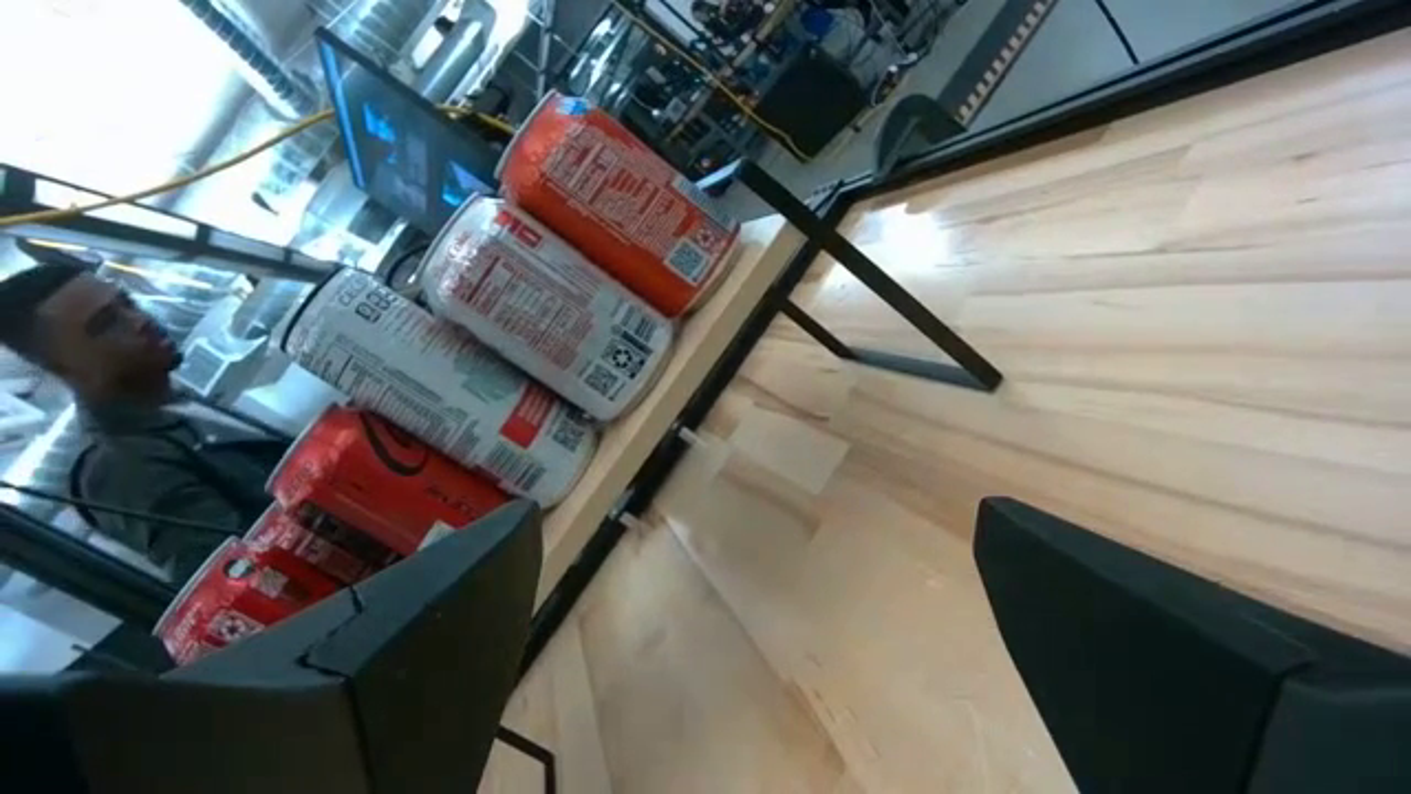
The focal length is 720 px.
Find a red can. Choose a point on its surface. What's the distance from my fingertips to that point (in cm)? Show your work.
Where the fingertips would meet: at (767, 523), depth ≈ 10.9 cm
Red can: at (360, 470), depth ≈ 34.6 cm
Forward = object depth − fingertip depth = 34.6 − 10.9 = 23.7 cm
Right of the fingertips ≈ -17.4 cm
Down from the fingertips ≈ 1.5 cm
Total distance = √(forward² + right² + down²) = √(23.7² + (-17.4)² + 1.5²) = 29.4 cm
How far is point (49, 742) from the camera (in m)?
0.036
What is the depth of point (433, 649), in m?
0.073
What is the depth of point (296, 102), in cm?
327.9
